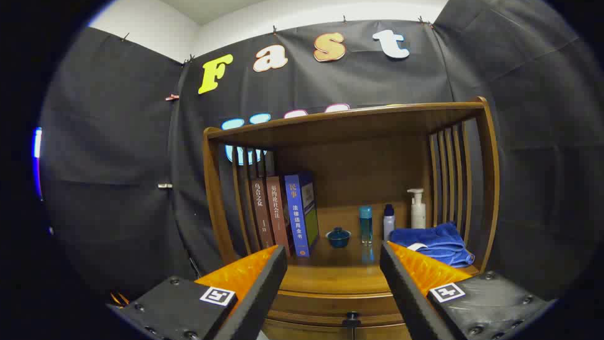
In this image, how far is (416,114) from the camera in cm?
29.4

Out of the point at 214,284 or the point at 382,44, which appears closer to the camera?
the point at 214,284

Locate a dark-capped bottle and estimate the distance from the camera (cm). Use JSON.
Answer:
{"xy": [388, 222], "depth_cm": 51.7}

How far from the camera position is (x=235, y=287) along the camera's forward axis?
8.0cm

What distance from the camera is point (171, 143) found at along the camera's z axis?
1140 millimetres

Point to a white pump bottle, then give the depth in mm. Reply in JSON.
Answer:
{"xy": [417, 209], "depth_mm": 497}

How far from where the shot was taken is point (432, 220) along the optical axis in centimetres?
55.0

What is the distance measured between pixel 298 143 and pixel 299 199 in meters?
0.19

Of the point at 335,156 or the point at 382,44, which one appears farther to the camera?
the point at 382,44

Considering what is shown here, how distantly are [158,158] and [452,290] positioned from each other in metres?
1.42

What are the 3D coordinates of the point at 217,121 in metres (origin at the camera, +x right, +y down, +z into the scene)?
(-0.528, -0.330, 1.129)

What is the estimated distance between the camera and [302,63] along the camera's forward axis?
0.99 metres

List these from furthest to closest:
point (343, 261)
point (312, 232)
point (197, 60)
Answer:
1. point (197, 60)
2. point (312, 232)
3. point (343, 261)

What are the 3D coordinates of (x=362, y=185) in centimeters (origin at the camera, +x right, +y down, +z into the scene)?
(19.6, 5.8, 64.2)

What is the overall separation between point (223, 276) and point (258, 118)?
1.06 m

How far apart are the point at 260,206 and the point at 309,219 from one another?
5.87 inches

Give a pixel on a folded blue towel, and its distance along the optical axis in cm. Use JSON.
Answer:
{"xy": [435, 242], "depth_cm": 34.2}

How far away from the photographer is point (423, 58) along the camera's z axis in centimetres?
79.8

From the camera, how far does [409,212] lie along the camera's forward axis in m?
0.59

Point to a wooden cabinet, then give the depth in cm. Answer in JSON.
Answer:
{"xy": [358, 143], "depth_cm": 64.3}

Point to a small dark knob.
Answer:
[352, 319]

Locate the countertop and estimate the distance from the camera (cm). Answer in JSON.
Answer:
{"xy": [333, 280], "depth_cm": 38.6}

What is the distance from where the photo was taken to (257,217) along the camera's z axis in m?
0.54
